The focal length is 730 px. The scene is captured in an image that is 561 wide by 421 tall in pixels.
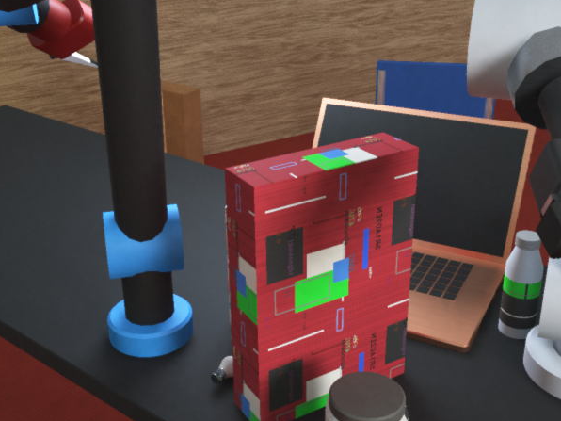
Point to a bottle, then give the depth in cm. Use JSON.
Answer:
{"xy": [521, 286], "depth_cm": 93.4}

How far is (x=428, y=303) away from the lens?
3.350ft

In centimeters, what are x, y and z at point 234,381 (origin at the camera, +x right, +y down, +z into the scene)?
(-5.2, 19.4, 83.8)

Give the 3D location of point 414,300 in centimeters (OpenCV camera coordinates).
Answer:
(18.6, 12.5, 102.8)

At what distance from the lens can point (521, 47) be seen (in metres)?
0.603

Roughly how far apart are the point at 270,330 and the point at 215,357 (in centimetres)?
19.7

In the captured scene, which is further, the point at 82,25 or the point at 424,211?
the point at 424,211

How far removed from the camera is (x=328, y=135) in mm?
1257

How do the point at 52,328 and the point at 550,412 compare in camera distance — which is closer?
the point at 550,412

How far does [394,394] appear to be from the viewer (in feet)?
2.302

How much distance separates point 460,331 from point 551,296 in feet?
0.532

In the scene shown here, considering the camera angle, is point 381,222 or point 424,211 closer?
point 381,222

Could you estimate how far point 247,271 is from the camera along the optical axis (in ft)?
2.431

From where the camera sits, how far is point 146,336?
91.7 centimetres

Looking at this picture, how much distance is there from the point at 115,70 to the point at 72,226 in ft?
1.985

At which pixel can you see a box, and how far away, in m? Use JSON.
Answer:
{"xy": [318, 271], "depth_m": 0.767}

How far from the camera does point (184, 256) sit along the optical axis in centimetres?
117.5

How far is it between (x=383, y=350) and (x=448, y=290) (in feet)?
0.734

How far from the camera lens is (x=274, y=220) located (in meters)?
0.712

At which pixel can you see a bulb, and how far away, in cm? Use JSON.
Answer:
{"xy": [223, 370], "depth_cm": 87.9}
